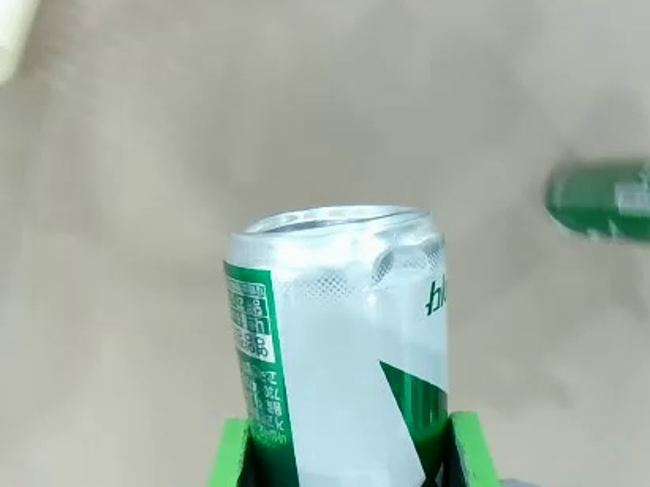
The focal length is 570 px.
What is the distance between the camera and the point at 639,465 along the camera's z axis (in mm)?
417

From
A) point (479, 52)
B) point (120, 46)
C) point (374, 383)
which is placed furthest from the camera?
point (479, 52)

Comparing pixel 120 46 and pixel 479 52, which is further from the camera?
pixel 479 52

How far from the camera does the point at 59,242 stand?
35.0 centimetres

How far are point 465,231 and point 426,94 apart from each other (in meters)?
0.097

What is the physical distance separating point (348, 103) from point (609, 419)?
1.043ft

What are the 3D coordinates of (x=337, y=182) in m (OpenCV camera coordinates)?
(0.008, -0.039, 0.369)

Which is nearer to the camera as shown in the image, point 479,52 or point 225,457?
point 225,457

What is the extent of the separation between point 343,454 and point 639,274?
0.374 meters

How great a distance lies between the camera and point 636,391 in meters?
0.409

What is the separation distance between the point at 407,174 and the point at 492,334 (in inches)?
5.02

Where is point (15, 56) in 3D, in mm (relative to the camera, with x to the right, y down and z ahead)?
(-204, -127, 329)

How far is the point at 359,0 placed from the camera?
36.1cm

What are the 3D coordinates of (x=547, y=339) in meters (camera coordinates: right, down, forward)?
(0.164, 0.069, 0.396)

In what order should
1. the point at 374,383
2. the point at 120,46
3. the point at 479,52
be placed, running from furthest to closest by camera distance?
the point at 479,52, the point at 120,46, the point at 374,383

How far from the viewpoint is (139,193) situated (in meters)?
0.355

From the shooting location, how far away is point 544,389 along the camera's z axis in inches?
15.69

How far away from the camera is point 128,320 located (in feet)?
1.181

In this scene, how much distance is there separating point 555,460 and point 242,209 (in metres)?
0.306

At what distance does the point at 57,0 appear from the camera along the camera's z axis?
0.336 meters

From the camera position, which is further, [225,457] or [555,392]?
[555,392]

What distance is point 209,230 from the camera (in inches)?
14.25

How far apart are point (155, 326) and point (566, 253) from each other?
292 millimetres
